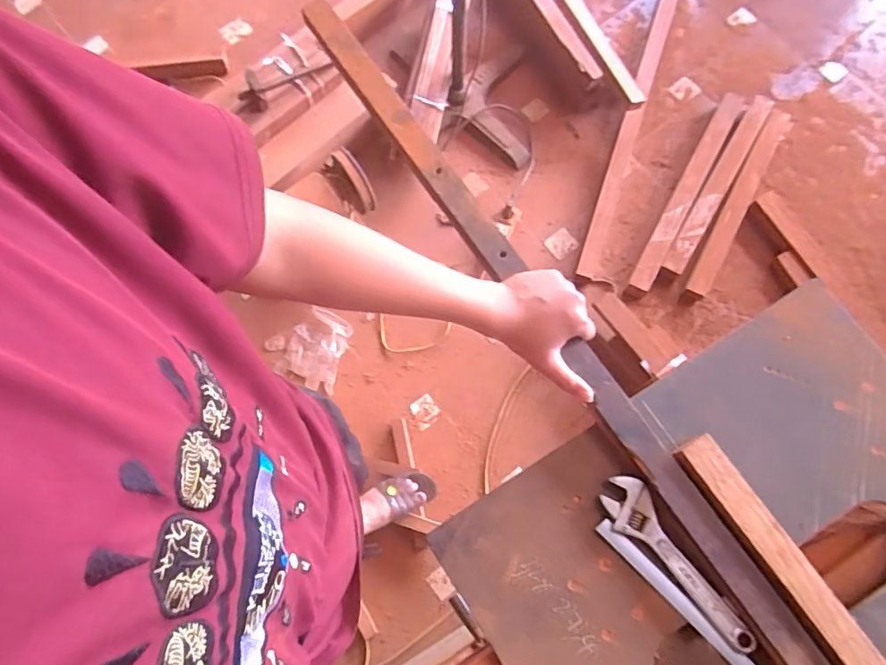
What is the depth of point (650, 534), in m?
0.520
